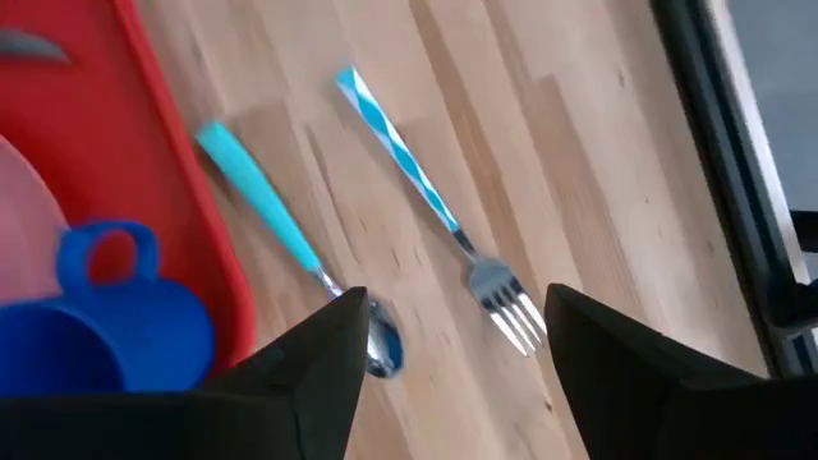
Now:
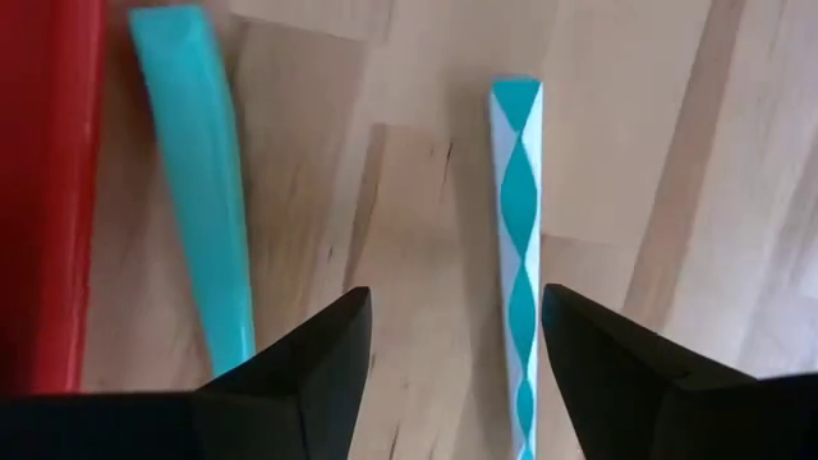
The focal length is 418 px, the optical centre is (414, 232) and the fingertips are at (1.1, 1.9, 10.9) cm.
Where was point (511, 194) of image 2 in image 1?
[368, 115]
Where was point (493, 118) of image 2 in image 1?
[343, 90]
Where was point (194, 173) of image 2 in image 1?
[248, 184]
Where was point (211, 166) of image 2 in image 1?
[252, 178]
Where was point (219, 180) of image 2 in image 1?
[258, 182]
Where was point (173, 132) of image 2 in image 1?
[233, 174]
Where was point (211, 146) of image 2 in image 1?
[248, 170]
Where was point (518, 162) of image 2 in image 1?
[362, 101]
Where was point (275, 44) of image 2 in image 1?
[249, 119]
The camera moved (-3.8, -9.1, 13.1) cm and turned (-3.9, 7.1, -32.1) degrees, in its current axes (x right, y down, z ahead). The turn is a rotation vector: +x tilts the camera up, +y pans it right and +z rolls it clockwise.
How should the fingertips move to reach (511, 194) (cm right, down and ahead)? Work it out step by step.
Same point in image 1: (368, 115)
Lens distortion: small
Without the rotation = (368, 115) rotated by (3.9, -7.1, 32.1) degrees = (396, 62)
Shift in y = 62 - 194 = -132 px
Pixels from centre = 62 - 232 = -170 px
Depth = (focal length × move down - pixels from centre × move ahead) / shift = (418 × (-9.1) - (-170) × 13.1) / (-132) = (-3803.8 - (-2227)) / (-132) = -1576.8 / (-132) = 11.9 cm
Right of the camera = (x - centre x) × depth / focal length = (511 - 414) × 11.9 / 418 = 2.8 cm
Down from the camera = (y - centre y) × depth / focal length = (194 - 232) × 11.9 / 418 = -1.1 cm
From the fingertips = (right, down, depth) - fingertips = (2.8, -1.1, 11.9) - (1.1, 1.9, 10.9) = (1.7, -3.0, 1.0) cm
Would the fingertips close on that exact spot? no
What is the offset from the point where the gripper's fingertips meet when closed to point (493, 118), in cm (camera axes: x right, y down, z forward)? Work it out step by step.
Same point in image 1: (343, 90)
Lens distortion: small
Without the rotation = (343, 90) rotated by (3.9, -7.1, 32.1) degrees = (388, 25)
Shift in x = 388 - 493 = -105 px
Pixels from centre = 388 - 414 = -26 px
Depth = (focal length × move right - pixels from centre × move ahead) / shift = (418 × (-3.8) - (-26) × 13.1) / (-105) = (-1588.4 - (-340.6)) / (-105) = -1247.8 / (-105) = 11.9 cm
Right of the camera = (x - centre x) × depth / focal length = (493 - 414) × 11.9 / 418 = 2.2 cm
Down from the camera = (y - centre y) × depth / focal length = (118 - 232) × 11.9 / 418 = -3.2 cm
From the fingertips = (right, down, depth) - fingertips = (2.2, -3.2, 11.9) - (1.1, 1.9, 10.9) = (1.1, -5.1, 1.0) cm
Would the fingertips close on that exact spot? no
